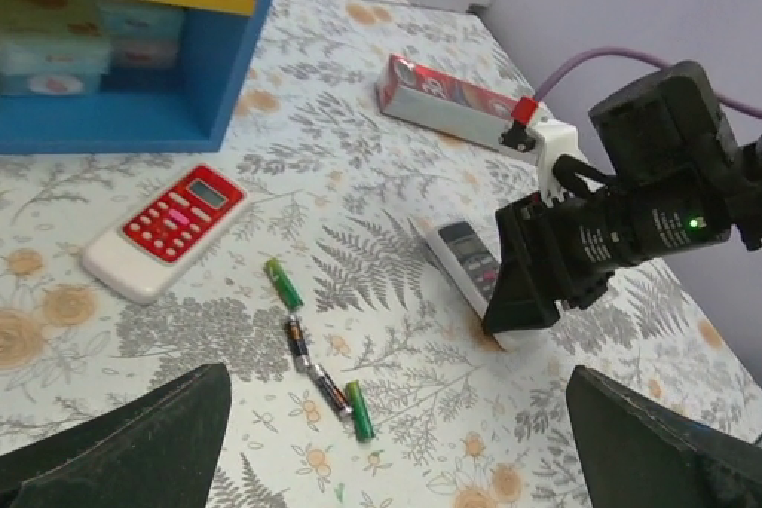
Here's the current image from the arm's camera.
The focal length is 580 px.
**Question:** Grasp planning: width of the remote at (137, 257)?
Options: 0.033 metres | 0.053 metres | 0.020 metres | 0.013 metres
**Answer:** 0.053 metres

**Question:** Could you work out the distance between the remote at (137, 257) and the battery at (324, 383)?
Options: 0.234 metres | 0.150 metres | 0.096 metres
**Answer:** 0.150 metres

